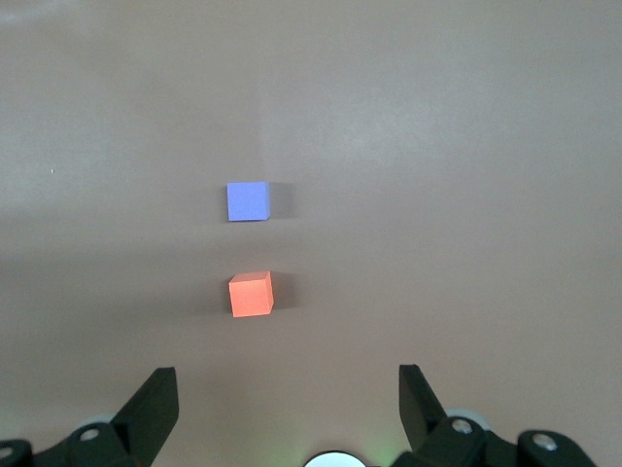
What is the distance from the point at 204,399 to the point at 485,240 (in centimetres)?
60.3

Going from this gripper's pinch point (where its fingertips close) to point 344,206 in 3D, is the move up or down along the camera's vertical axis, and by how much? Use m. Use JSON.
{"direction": "up", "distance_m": 0.109}

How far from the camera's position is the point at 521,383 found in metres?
0.712

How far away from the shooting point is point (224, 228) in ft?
2.188

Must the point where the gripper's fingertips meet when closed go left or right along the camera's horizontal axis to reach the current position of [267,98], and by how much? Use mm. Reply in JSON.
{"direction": "left", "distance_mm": 66}

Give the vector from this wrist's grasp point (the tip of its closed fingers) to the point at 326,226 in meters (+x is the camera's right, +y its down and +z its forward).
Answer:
(0.033, -0.075, 0.502)

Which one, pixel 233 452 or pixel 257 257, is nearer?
pixel 257 257

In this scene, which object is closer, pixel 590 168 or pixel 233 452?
pixel 590 168

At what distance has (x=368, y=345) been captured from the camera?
702 millimetres

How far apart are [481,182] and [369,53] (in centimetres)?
29.1

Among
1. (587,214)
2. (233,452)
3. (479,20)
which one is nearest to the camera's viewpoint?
(479,20)

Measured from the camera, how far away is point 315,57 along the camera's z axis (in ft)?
2.031

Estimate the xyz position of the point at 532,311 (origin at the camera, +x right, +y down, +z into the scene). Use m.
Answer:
(0.403, 0.142, 0.688)

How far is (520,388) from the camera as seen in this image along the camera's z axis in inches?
28.11

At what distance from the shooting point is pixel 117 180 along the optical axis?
654 mm

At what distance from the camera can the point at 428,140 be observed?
641 mm

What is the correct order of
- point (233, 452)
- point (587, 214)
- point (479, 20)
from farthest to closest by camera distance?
point (233, 452), point (587, 214), point (479, 20)

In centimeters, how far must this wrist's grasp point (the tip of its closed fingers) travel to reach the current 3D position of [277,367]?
58.2

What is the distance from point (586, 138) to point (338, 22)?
0.464m

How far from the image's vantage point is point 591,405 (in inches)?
28.28

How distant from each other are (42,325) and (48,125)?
0.366 m

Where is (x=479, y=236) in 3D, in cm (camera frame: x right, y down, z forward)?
(29.6, 0.3, 66.7)

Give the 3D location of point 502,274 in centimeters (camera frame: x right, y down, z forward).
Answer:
(34.3, 7.2, 67.8)

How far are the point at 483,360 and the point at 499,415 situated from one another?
12.3cm

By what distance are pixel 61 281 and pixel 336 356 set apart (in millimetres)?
526

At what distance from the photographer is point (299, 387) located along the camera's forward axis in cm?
71.7

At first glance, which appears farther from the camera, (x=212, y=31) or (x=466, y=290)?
(x=466, y=290)
